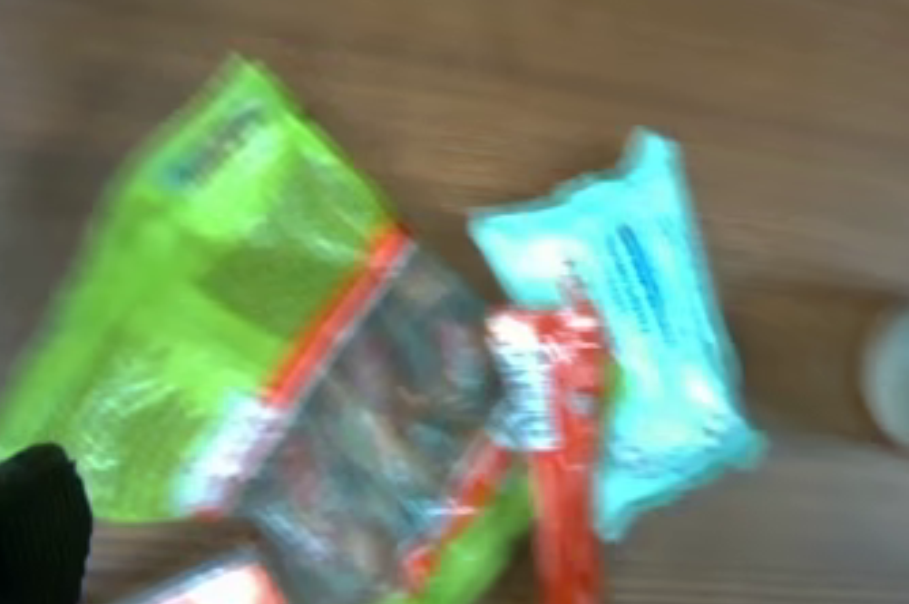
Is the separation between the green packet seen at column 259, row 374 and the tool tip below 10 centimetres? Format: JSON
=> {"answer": false}
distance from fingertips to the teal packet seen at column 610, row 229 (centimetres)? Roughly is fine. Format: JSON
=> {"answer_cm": 22}
